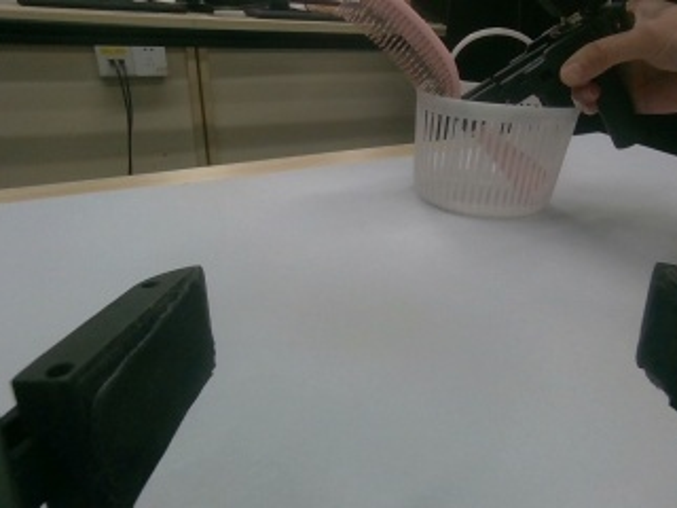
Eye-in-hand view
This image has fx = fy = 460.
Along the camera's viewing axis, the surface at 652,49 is 288 millimeters out.
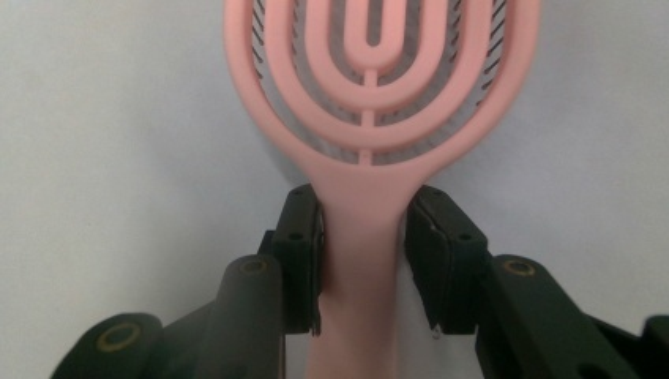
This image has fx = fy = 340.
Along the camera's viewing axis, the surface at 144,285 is 123 millimeters out.
